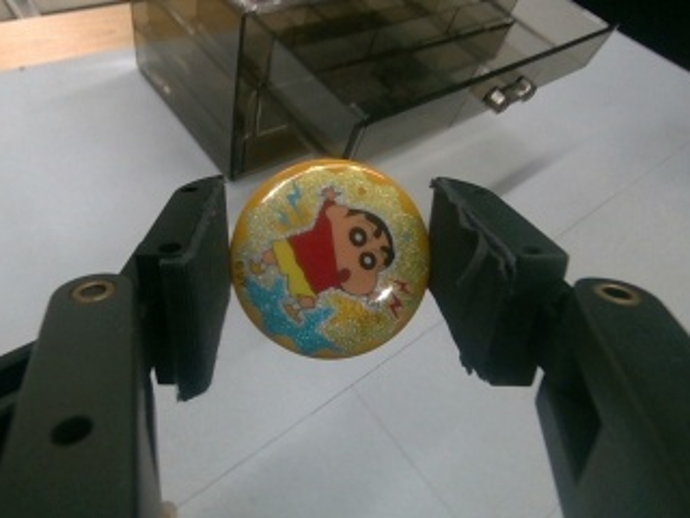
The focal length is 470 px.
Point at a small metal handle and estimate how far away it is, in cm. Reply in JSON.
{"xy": [507, 93], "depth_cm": 24.2}
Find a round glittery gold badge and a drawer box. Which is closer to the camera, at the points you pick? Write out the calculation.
Round glittery gold badge: at (330, 260), depth ≈ 9.3 cm
Drawer box: at (359, 65), depth ≈ 26.0 cm
Depths: 9.3 < 26.0
Closer: round glittery gold badge
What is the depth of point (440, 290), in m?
0.101
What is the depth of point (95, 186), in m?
0.264
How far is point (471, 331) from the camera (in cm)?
8.9
